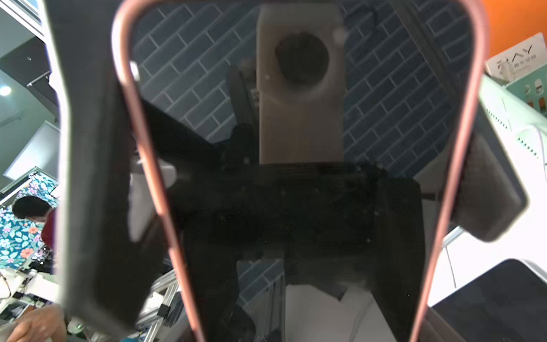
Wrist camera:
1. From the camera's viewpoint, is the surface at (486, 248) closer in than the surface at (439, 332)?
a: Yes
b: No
b
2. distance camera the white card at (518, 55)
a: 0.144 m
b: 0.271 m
b
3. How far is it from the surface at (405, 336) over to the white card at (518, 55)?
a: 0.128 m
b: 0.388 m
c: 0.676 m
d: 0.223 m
b
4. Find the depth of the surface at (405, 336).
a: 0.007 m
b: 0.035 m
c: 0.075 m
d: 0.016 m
c
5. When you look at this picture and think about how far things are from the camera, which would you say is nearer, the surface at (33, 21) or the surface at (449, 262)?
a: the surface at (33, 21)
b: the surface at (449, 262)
b
